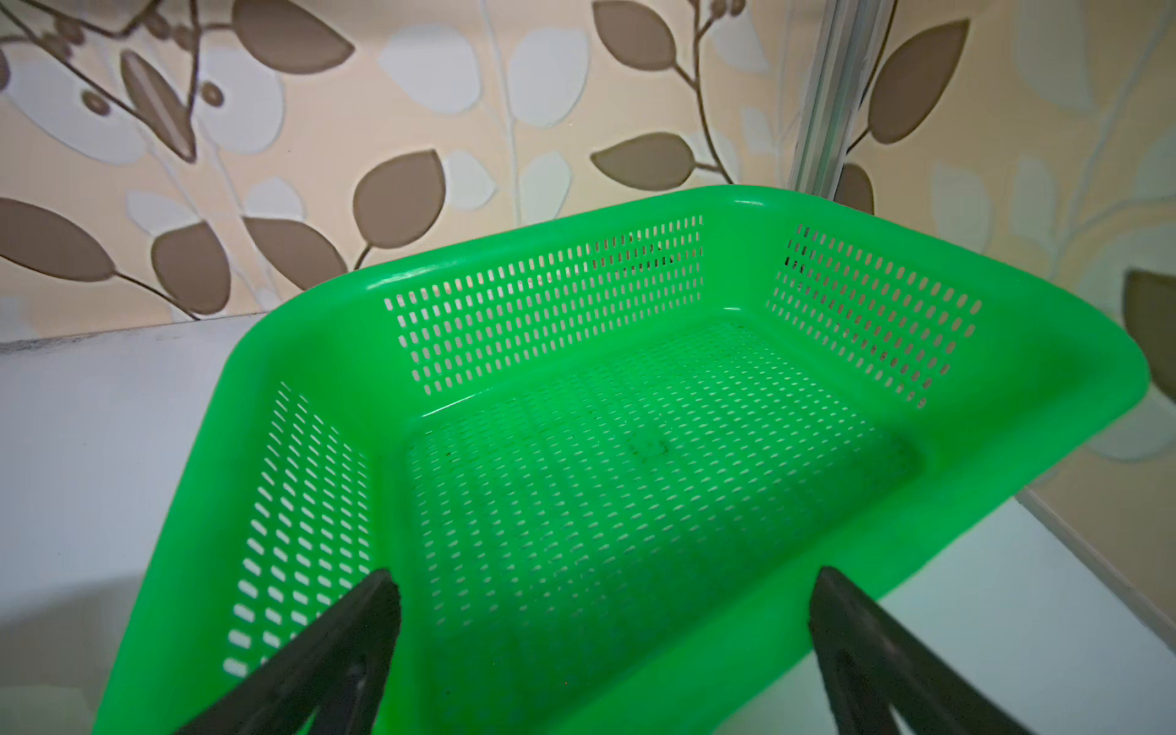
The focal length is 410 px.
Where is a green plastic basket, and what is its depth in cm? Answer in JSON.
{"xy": [602, 417], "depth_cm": 28.3}
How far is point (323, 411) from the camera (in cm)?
23.4
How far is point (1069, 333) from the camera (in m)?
0.18
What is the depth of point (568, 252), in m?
0.29
